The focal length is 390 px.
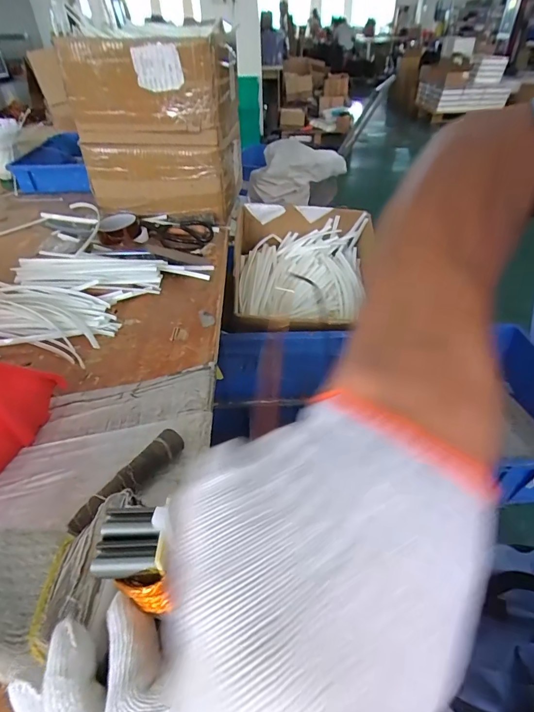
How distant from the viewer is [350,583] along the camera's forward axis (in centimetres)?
10.1

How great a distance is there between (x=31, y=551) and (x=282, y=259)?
0.884 meters

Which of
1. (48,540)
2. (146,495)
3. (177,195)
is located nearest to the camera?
(48,540)

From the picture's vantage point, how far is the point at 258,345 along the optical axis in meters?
0.772

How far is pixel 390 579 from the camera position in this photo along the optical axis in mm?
103

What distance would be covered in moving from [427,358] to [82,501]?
382 millimetres

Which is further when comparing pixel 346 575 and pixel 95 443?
pixel 95 443

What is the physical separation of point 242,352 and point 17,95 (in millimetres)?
1644

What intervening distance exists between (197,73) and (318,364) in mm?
661

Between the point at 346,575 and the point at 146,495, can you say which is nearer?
the point at 346,575

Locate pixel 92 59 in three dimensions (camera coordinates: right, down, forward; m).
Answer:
(-0.371, -0.630, 0.824)

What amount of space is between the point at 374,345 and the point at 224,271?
0.675 m

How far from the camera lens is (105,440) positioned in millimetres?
452

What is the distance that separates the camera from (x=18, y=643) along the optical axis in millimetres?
211

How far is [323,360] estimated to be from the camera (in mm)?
790

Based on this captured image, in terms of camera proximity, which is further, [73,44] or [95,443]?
[73,44]

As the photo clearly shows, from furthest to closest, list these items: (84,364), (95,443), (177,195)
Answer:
(177,195) > (84,364) > (95,443)

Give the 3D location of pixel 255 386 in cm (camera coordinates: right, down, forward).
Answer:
(-2.6, 6.7, 84.1)

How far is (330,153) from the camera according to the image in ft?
8.367

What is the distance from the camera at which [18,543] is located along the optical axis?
250mm

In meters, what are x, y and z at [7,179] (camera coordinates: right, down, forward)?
(-0.874, -0.593, 1.300)

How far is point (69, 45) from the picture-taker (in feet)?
2.651

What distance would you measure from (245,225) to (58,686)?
0.948 meters
